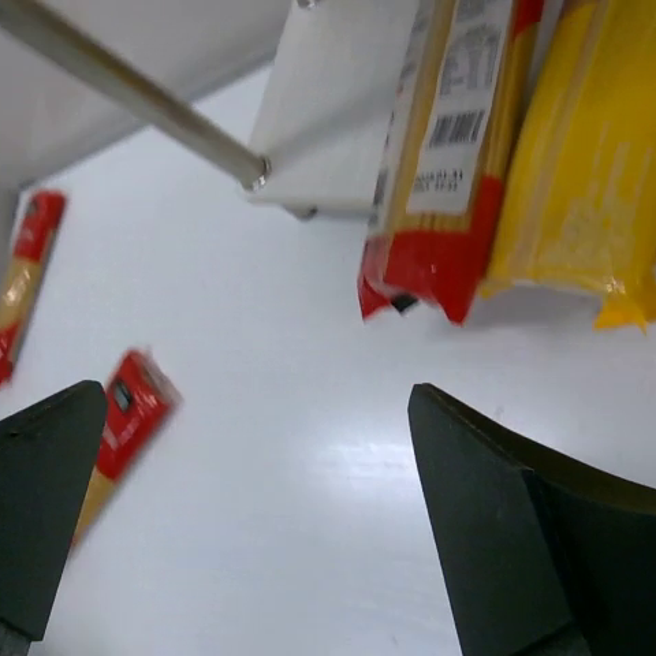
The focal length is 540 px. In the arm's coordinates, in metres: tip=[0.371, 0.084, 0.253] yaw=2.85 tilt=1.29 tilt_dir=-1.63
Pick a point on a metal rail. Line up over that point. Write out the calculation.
Metal rail: pixel (37, 26)
Going straight down, the gripper lands at: (509, 459)
Gap right in the image ~ -0.136 m
Gap up in the image ~ 0.209 m
Image right, in the arm's axes = (cos(yaw), sin(yaw)) = (cos(2.85), sin(2.85)) = (-0.958, 0.287)
Image up, in the arm's axes = (-sin(yaw), cos(yaw)) = (-0.287, -0.958)
Move = gap right * image right + gap up * image up = -0.136 * (-0.958, 0.287) + 0.209 * (-0.287, -0.958) = (0.070, -0.239) m
Goal = tip + move = (0.371, 0.084) + (0.070, -0.239) = (0.441, -0.155) m
Length of the move = sqrt(0.070**2 + (-0.239)**2) = 0.249 m
Lined up before moving (within 0.02 m)? 0.249 >= 0.02, so no
